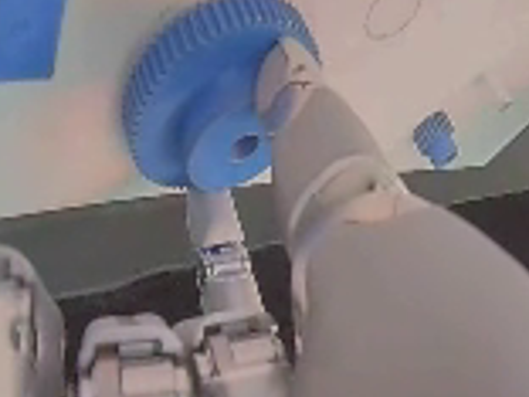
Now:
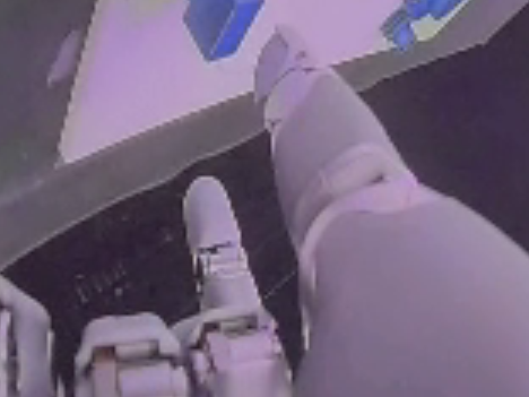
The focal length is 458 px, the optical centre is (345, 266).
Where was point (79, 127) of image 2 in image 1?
out of view
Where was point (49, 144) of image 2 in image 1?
out of view
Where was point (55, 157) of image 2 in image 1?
out of view
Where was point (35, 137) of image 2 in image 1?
out of view
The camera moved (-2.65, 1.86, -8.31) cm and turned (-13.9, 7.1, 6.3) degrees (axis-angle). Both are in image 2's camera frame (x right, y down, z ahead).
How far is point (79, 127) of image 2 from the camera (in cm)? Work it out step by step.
Same point in image 1: out of view, so can't triangulate
Depth by eye ≈ 15.3 cm
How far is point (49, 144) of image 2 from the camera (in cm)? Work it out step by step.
Same point in image 1: out of view, so can't triangulate
Depth by eye ≈ 15.0 cm
